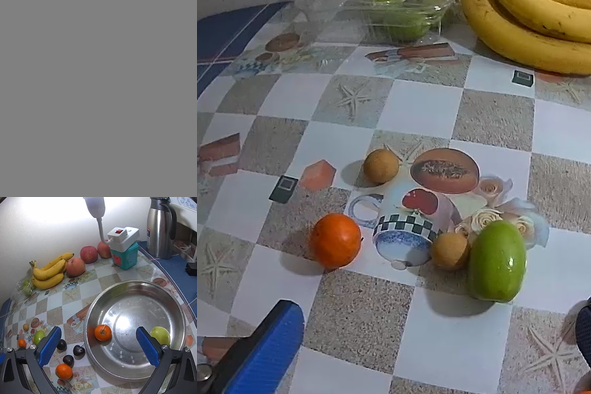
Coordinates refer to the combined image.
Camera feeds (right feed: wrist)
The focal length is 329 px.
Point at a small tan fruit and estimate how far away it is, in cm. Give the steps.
Location: (451, 250)
Edge pixels: (450, 232), (450, 271)
Apparent size = 271 - 232 = 39 px
Physical size: about 2.5 cm
Depth = focal length * physical size / apparent size = 329 * 2.5 / 39 = 21.1 cm
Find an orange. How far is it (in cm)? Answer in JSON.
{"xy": [336, 239], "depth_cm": 20.1}
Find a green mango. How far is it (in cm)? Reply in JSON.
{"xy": [497, 261], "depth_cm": 18.7}
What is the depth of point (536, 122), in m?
0.269
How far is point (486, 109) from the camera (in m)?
0.278
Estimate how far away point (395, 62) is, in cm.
31.4
